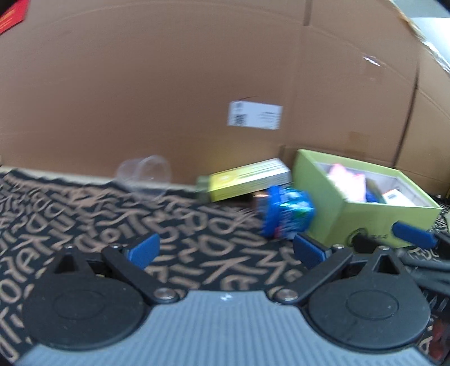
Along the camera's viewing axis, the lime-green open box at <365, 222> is 217 millimetres out.
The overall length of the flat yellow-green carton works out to 128 millimetres.
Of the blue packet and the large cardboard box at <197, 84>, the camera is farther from the large cardboard box.
